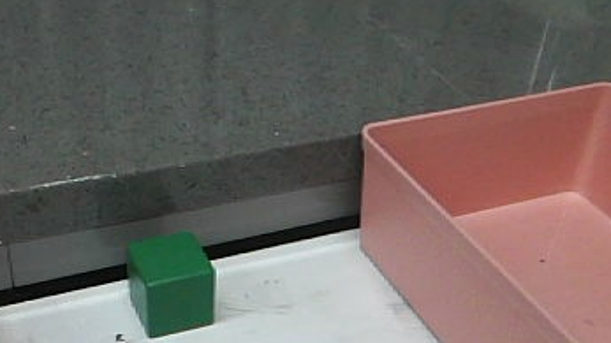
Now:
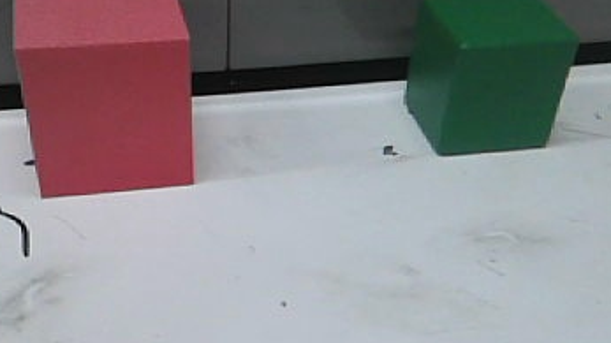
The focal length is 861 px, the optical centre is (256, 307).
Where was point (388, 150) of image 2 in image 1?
[118, 337]
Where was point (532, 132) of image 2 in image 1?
[203, 317]
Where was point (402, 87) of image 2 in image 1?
[128, 286]
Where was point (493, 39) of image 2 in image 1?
[167, 277]
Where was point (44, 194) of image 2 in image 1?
out of view
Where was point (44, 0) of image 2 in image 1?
out of view
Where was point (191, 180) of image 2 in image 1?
out of view
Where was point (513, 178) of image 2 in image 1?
out of view
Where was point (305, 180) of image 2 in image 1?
out of view
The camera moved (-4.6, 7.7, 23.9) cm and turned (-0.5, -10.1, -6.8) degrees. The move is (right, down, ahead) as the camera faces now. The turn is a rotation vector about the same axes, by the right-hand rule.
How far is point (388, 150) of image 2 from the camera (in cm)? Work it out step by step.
In image 1: (118, 337)
Lens distortion: small
Corrected for the turn = (118, 337) rotated by (0.5, 10.1, 6.8) degrees = (269, 322)
Disparity in y = 322 - 150 = 172 px
Pixels from centre = 322 - 307 = 15 px
Depth = (focal length × move down - pixels from centre × move ahead) / disparity = (861 × 7.7 - 15 × 23.9) / 172 = (6629.7 - 358.5) / 172 = 6271.2 / 172 = 36.5 cm
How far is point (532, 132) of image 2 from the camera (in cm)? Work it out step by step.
In image 1: (203, 317)
Lens distortion: small
Corrected for the turn = (203, 317) rotated by (0.5, 10.1, 6.8) degrees = (355, 312)
Disparity in y = 312 - 132 = 180 px
Pixels from centre = 312 - 307 = 5 px
Depth = (focal length × move down - pixels from centre × move ahead) / disparity = (861 × 7.7 - 5 × 23.9) / 180 = (6629.7 - 119.5) / 180 = 6510.2 / 180 = 36.2 cm
